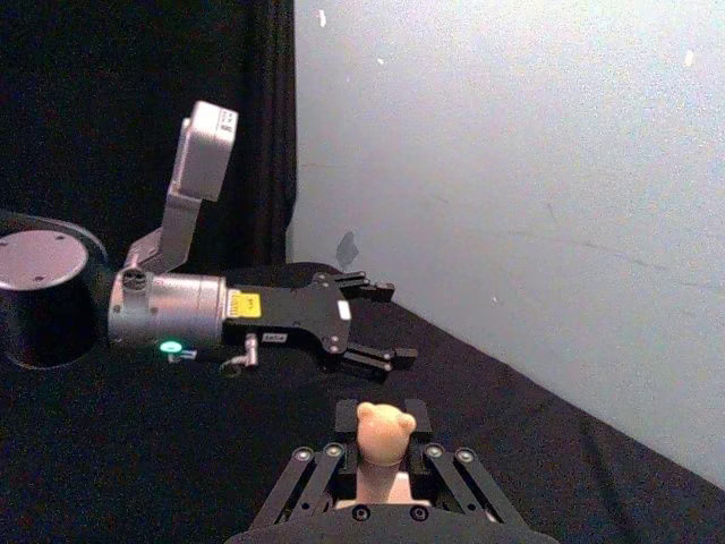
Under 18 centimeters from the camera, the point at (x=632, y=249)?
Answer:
No
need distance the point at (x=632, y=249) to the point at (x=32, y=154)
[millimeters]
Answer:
929
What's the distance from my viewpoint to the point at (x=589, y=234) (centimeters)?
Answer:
47
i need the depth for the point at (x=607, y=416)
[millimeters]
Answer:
480
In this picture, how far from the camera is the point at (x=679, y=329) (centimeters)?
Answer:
42
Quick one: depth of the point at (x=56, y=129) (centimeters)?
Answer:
78
